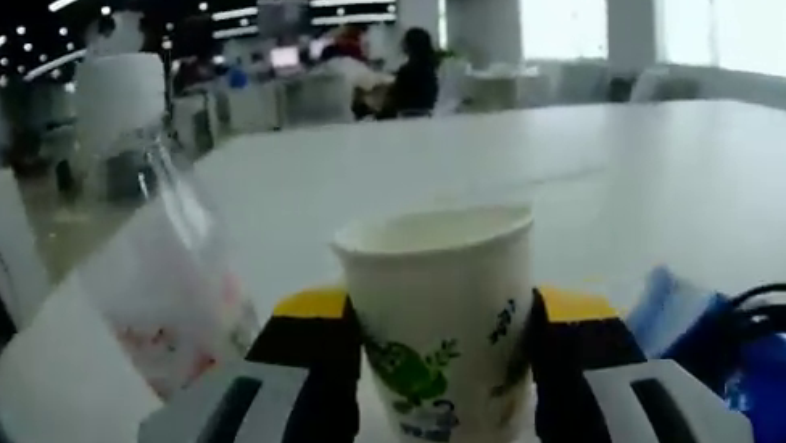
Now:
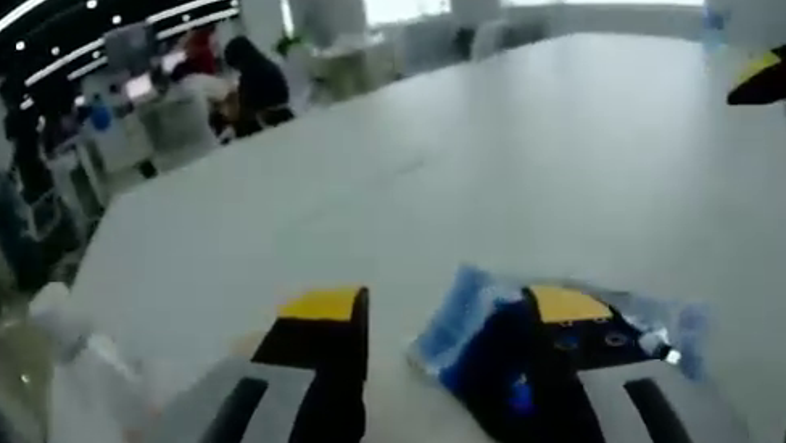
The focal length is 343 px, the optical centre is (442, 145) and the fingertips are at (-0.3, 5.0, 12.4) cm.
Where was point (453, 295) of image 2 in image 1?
[651, 291]
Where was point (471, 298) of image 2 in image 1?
[665, 299]
